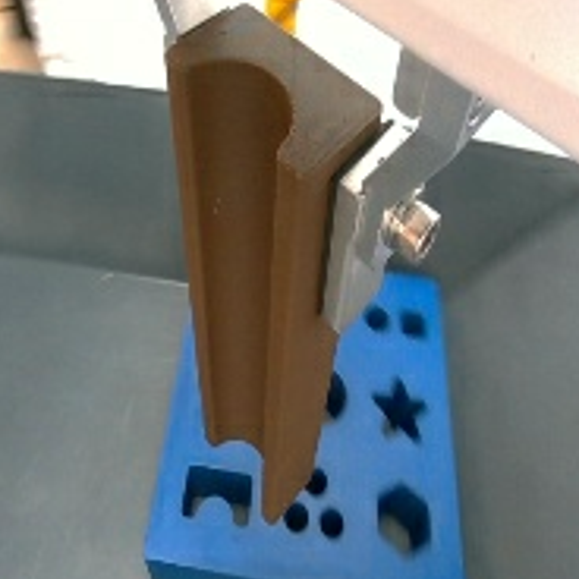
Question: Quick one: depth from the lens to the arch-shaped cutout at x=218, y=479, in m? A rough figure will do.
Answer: 0.38 m.

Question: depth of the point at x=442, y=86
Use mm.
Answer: 97 mm.

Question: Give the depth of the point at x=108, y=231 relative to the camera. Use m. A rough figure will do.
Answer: 0.50 m.

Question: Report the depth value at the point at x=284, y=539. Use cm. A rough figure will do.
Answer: 35 cm.

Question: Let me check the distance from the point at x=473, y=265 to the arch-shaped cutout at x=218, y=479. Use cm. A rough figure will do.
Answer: 29 cm.

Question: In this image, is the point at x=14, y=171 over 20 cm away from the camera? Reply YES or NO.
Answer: YES.

